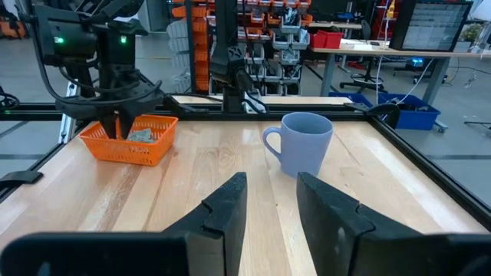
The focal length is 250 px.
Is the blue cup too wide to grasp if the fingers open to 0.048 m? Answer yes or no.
yes
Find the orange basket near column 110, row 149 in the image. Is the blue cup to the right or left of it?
right
